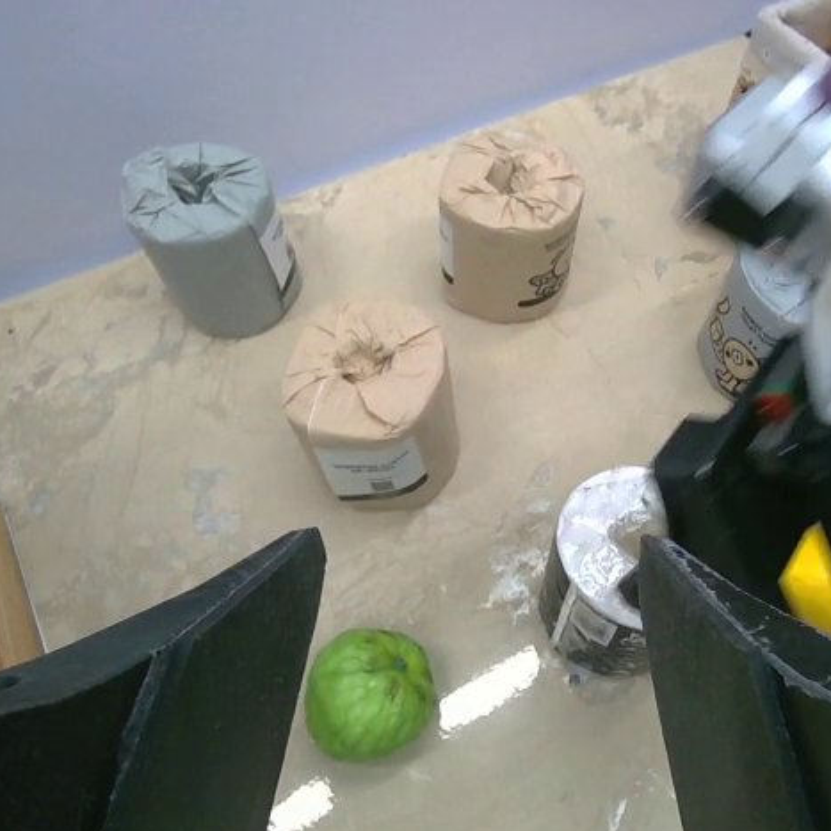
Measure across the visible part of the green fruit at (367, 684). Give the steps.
Physical size ≈ 6.9 cm
Edge pixels: (360, 629), (378, 757)
Size in pixels = √((378 − 360)² + (757 − 629)²) = 129 px
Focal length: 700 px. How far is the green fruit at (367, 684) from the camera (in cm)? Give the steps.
Distance from the camera = focal length × physical size / size in pixels = 700 × 6.9 / 129 = 37.4 cm
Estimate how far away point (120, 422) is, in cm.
52.2
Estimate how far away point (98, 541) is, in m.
0.474
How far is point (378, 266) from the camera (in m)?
0.612
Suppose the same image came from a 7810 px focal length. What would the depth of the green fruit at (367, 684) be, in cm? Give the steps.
Distance from the camera = focal length × physical size / size in pixels = 7810 × 6.9 / 129 = 417.7 cm
